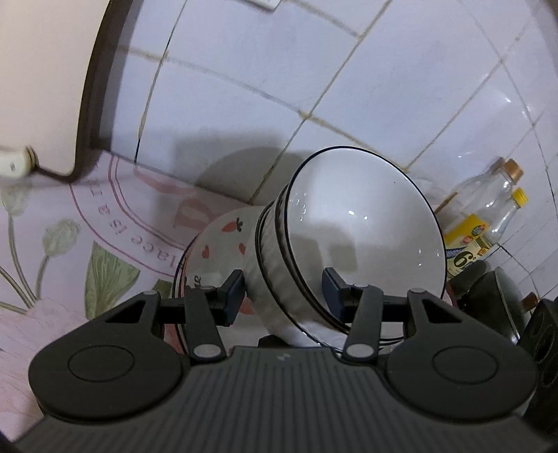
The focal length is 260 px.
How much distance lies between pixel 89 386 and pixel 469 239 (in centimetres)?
43.4

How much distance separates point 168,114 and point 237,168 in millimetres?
97

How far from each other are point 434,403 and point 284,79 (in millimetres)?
242

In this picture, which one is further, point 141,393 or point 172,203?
point 172,203

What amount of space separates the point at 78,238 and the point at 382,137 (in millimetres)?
316

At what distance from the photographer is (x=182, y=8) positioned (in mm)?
153

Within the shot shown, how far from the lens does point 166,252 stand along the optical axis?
0.21m

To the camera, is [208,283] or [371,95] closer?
[208,283]

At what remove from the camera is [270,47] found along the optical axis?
0.19m

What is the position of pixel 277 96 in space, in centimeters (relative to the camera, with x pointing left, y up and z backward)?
(0.3, 11.2, -22.5)

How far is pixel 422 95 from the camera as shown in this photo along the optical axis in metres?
0.23

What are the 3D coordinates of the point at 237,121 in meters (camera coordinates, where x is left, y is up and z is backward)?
(0.043, 0.093, -0.241)

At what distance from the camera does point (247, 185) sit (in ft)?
0.99

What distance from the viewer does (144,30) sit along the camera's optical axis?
16.0 centimetres

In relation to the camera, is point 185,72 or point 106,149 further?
point 106,149

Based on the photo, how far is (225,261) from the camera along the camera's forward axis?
0.20m

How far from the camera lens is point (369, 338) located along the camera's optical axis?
0.214 feet

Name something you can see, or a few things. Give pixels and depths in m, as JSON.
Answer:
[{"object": "tiled wall", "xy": [314, 87], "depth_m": 0.221}, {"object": "strawberry plate", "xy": [216, 244], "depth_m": 0.202}, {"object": "top bowl", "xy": [366, 227], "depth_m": 0.188}]
